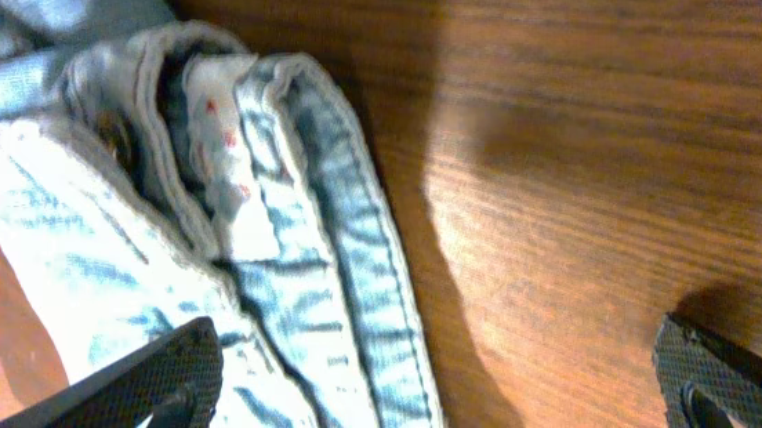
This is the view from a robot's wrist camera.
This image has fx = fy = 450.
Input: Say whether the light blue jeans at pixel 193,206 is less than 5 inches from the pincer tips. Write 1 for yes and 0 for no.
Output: 1
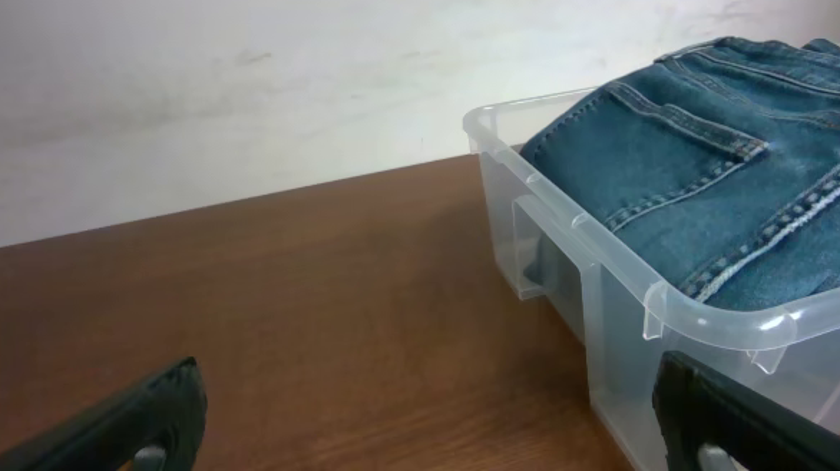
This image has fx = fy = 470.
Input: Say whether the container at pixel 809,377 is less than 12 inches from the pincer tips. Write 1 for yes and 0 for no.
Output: 1
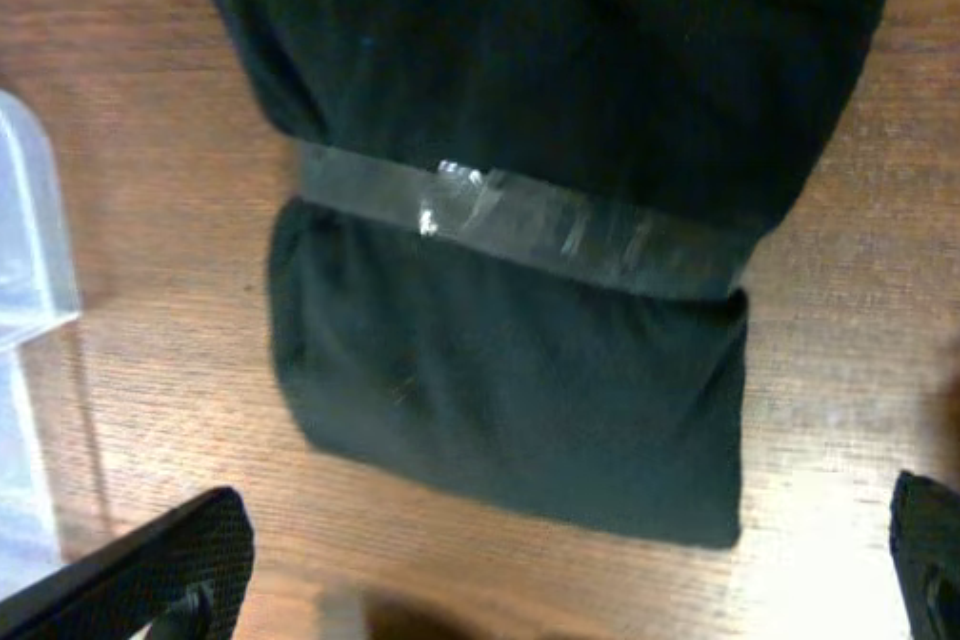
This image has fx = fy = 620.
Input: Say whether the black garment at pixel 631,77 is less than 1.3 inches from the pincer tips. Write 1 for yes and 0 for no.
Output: 0
